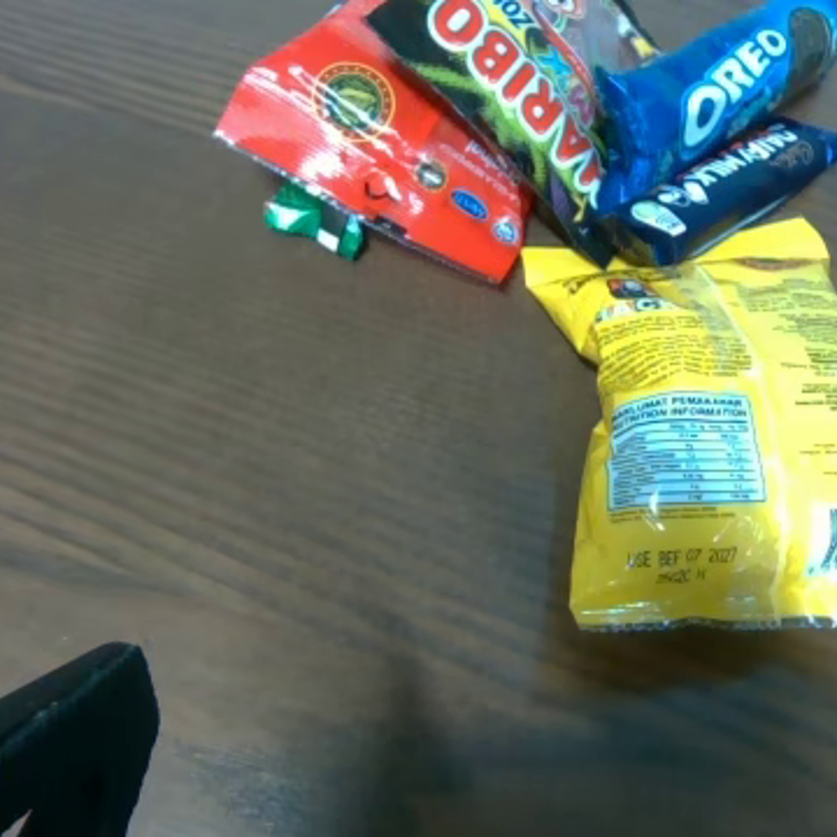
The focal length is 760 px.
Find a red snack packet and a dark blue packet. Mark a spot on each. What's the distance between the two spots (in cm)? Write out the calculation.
Red snack packet: at (331, 117), depth ≈ 26.3 cm
Dark blue packet: at (724, 196), depth ≈ 28.5 cm
Offset across the image ≈ 14.5 cm
Depth offset = 28.5 - 26.3 = 2.2 cm
Total distance = √(offset across the image² + depth offset²) = √(14.5² + 2.2²) = 14.7 cm
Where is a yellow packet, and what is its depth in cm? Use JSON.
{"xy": [759, 524], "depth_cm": 19.2}
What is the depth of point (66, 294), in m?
0.26
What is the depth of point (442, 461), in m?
0.24
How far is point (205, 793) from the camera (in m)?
0.18
